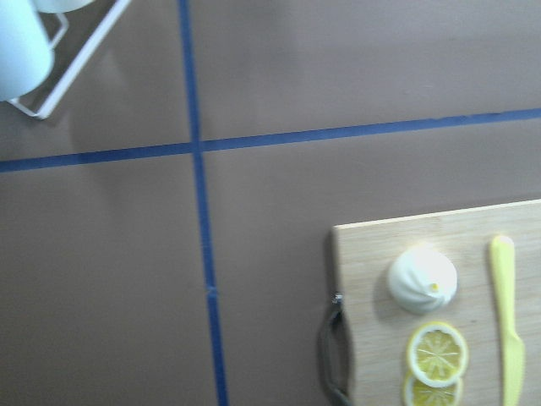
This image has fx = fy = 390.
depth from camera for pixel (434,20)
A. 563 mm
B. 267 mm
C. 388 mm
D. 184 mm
C

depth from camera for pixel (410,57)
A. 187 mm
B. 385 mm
B

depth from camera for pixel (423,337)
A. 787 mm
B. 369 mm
B

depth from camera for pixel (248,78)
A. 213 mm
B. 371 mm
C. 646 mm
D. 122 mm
B

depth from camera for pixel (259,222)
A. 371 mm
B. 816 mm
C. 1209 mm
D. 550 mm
A

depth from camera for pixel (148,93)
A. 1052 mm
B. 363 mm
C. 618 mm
B

